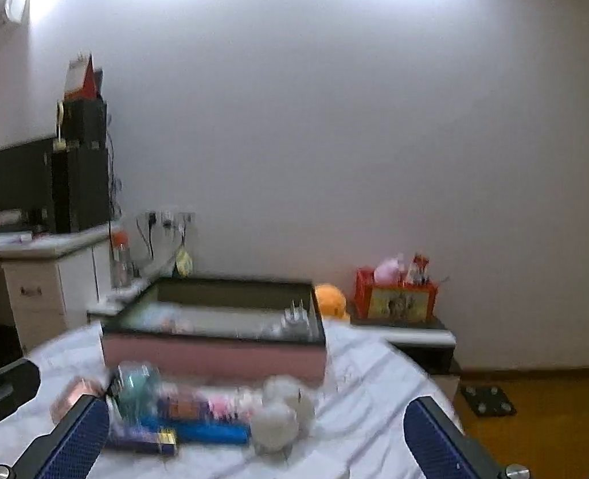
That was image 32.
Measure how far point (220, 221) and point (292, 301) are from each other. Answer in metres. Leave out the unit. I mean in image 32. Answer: 0.99
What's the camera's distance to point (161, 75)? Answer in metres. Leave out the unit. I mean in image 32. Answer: 1.42
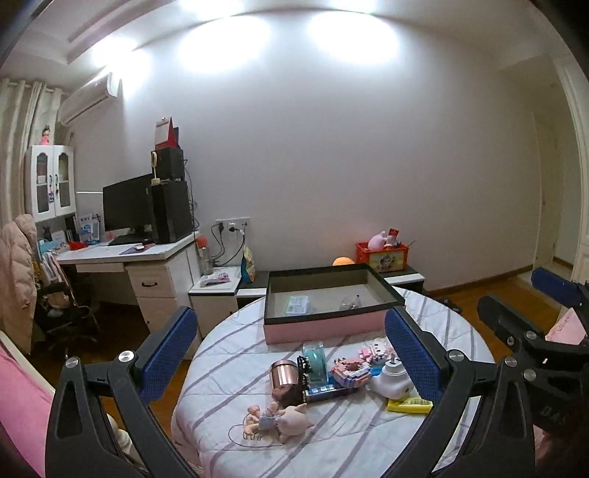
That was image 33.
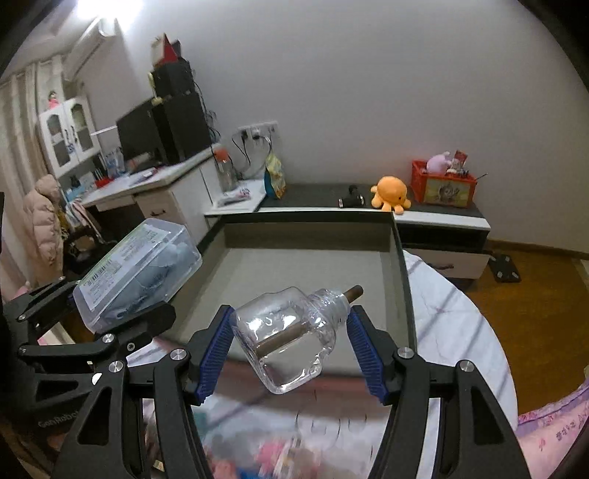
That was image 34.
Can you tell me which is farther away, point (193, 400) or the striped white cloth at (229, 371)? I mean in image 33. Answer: striped white cloth at (229, 371)
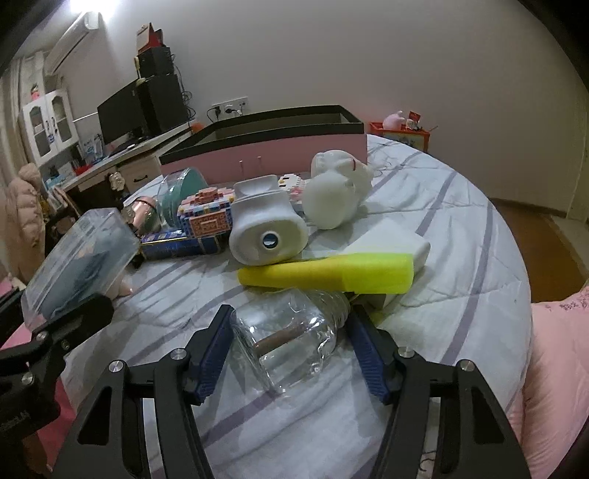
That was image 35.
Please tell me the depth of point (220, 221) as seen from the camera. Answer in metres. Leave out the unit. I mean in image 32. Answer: 1.53
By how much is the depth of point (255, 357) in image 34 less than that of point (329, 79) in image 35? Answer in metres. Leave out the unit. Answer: 0.92
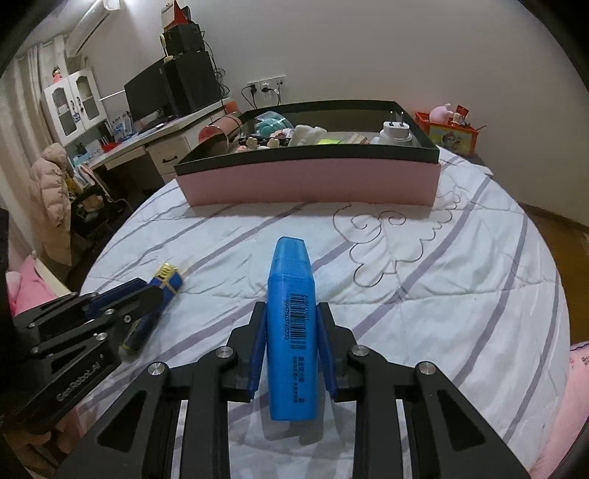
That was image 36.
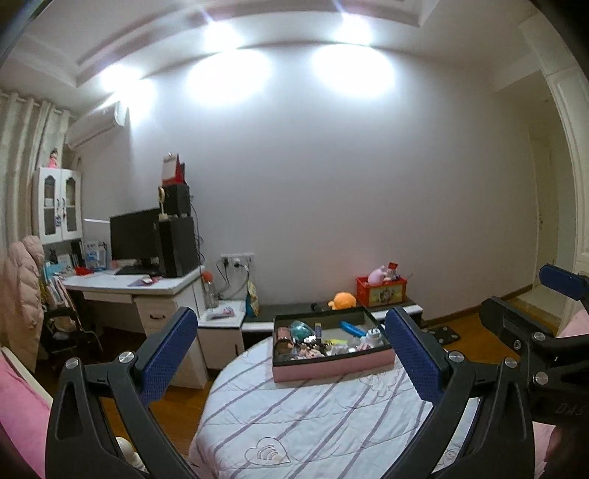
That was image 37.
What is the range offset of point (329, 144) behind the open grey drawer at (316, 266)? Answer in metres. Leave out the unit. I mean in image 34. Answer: 0.82
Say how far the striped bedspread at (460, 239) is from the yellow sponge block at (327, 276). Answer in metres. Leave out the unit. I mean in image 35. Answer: 0.12
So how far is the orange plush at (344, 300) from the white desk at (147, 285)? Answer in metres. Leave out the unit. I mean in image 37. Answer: 1.17
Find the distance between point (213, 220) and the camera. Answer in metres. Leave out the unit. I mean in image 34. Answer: 1.15
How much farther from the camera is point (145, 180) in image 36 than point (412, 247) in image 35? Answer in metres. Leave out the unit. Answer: 1.80
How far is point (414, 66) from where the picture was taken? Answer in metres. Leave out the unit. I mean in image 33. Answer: 1.21
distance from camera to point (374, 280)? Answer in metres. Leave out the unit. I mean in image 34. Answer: 0.28
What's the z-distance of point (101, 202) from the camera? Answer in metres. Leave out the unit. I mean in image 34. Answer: 1.06
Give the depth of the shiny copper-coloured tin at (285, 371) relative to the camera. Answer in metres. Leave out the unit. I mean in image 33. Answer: 0.28
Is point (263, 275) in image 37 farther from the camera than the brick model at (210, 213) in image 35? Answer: yes
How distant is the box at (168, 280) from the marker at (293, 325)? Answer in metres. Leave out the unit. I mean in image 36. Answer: 0.11
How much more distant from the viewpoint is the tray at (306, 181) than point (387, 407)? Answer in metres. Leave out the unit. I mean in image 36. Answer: 0.15
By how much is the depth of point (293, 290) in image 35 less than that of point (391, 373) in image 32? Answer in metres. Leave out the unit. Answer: 0.31
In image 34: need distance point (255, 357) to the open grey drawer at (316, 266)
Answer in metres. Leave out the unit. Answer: 0.24
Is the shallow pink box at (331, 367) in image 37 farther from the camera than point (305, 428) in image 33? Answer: yes
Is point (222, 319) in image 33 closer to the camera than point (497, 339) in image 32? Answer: yes
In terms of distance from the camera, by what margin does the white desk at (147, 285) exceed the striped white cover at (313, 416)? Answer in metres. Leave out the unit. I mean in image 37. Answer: 0.79
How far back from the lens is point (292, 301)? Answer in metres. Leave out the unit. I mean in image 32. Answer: 0.60
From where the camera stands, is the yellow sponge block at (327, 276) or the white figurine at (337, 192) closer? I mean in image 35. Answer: yellow sponge block
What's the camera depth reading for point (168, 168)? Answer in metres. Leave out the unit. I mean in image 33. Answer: 1.16
